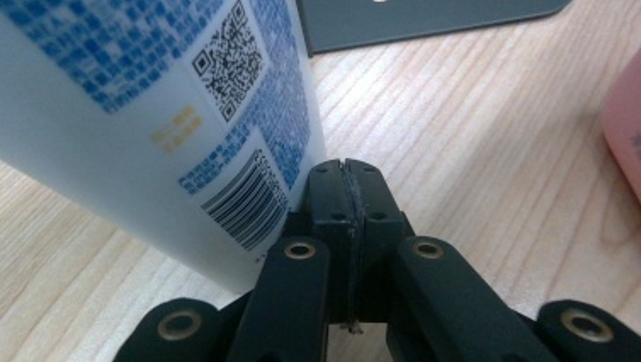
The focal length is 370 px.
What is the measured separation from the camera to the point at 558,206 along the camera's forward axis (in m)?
0.106

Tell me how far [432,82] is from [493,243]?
60 millimetres

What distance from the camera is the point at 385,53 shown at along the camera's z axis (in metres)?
0.141

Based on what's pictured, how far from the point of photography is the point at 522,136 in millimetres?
117

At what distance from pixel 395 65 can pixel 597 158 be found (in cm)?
7.1

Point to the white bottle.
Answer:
(130, 87)

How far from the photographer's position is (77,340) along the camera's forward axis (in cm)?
10.8

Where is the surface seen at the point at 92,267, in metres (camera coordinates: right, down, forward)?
(-0.075, 0.029, 0.119)

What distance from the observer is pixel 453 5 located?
144mm

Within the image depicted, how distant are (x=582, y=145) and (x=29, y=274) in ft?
0.600

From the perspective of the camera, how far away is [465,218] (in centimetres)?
10.9

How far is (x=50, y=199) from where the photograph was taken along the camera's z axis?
0.134 meters

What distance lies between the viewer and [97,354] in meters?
0.106

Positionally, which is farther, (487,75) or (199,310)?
(487,75)

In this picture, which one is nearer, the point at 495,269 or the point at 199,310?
the point at 199,310

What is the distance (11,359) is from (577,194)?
175mm

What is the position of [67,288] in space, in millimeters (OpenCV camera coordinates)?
(-83, 35, 117)

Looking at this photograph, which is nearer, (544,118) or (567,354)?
(567,354)
